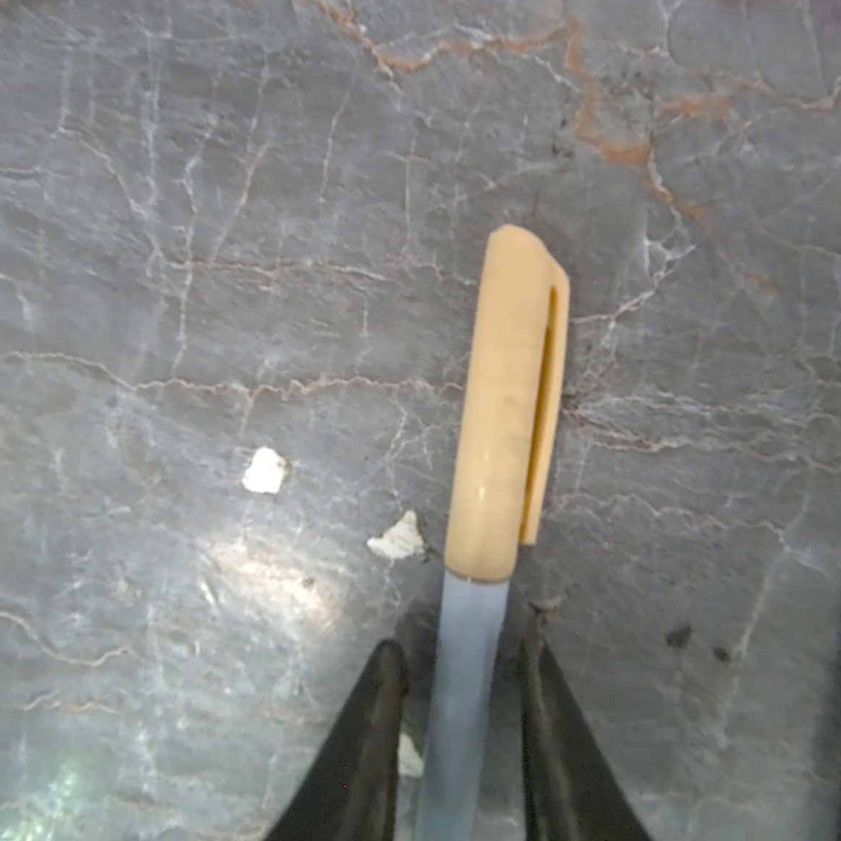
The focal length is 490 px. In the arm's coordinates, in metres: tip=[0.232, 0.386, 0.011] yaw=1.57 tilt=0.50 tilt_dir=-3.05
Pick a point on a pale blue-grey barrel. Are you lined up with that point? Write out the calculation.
Pale blue-grey barrel: pixel (461, 687)
Going straight down, the gripper lands at: (454, 673)
Error right in the image: about 0.001 m
Error up in the image: about 0.003 m
Image right, in the arm's axes = (cos(yaw), sin(yaw)) = (cos(1.57), sin(1.57)) = (0.001, 1.000)
Image up, in the arm's axes = (-sin(yaw), cos(yaw)) = (-1.000, 0.001)
Move = error right * image right + error up * image up = 0.001 * (0.001, 1.000) + 0.003 * (-1.000, 0.001) = (-0.003, 0.001) m
Target = tip + move = (0.232, 0.386) + (-0.003, 0.001) = (0.229, 0.387) m
Length of the move = sqrt((-0.003)^2 + 0.001^2) = 0.003 m
Lined up (within 0.02 m)? 0.003 < 0.02, so yes
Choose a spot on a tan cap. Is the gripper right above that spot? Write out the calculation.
Tan cap: pixel (504, 397)
Going straight down, the gripper lands at: (454, 673)
Error right in the image: about 0.009 m
Error up in the image: about 0.049 m
Image right, in the arm's axes = (cos(yaw), sin(yaw)) = (cos(1.57), sin(1.57)) = (0.001, 1.000)
Image up, in the arm's axes = (-sin(yaw), cos(yaw)) = (-1.000, 0.001)
Move = error right * image right + error up * image up = 0.009 * (0.001, 1.000) + 0.049 * (-1.000, 0.001) = (-0.049, 0.009) m
Target = tip + move = (0.232, 0.386) + (-0.049, 0.009) = (0.183, 0.395) m
Length of the move = sqrt((-0.049)^2 + 0.009^2) = 0.050 m
Lined up (within 0.02 m)? 0.050 >= 0.02, so no
